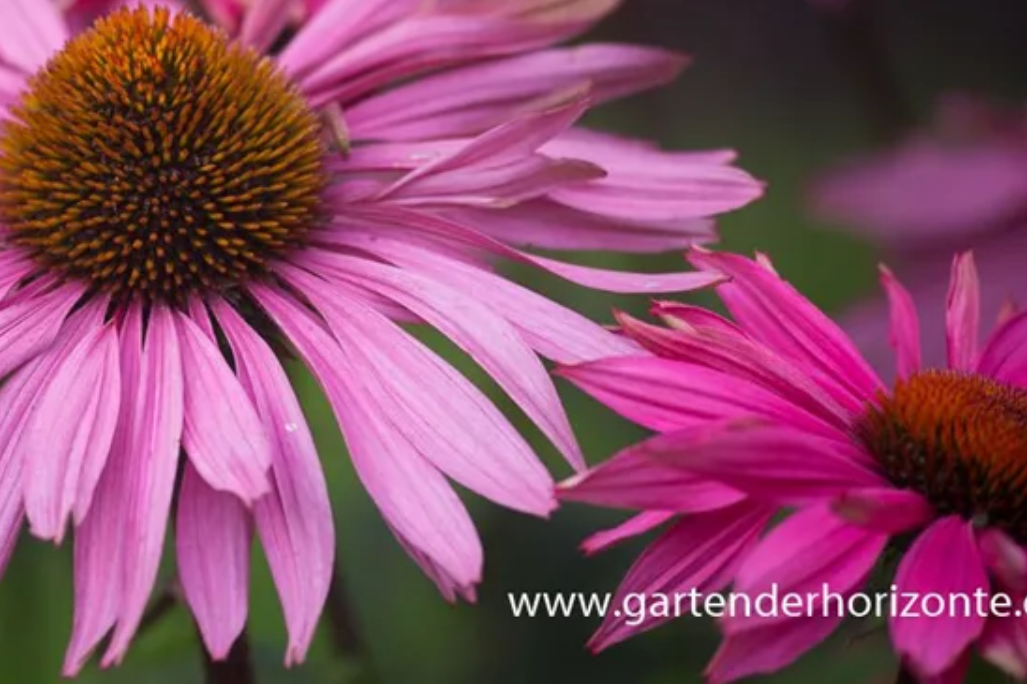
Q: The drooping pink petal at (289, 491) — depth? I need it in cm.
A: 26.1 centimetres.
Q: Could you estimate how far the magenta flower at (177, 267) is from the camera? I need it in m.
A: 0.290 metres.
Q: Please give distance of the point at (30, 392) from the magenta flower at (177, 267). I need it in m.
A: 0.025 metres.
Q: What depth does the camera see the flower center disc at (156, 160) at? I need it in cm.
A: 29.6 centimetres.
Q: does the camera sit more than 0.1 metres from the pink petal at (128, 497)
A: Yes.
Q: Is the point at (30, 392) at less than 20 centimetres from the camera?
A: No.
